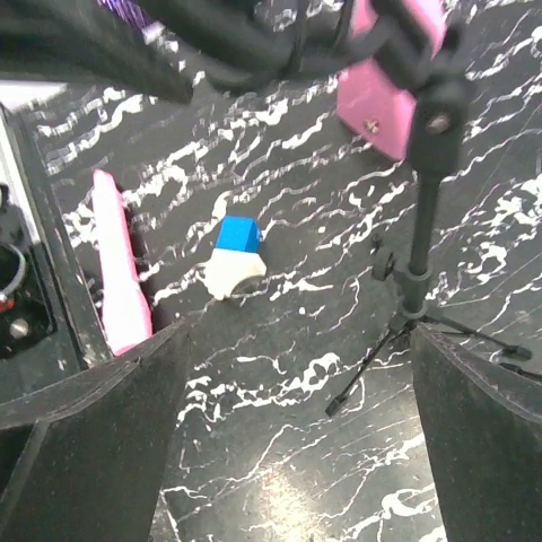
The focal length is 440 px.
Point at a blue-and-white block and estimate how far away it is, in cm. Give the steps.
Position in the image: (236, 262)
Edges: (234, 217), (234, 287)
Size in the image = 287 - 217 = 70 px
True size ≈ 7.2 cm
Distance from the camera = focal length * true size / size in the image = 440 * 7.2 / 70 = 45.3 cm
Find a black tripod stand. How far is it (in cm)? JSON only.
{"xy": [444, 93], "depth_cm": 12.9}
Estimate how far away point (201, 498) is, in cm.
39.4
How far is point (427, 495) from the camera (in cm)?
36.3
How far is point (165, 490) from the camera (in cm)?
40.3
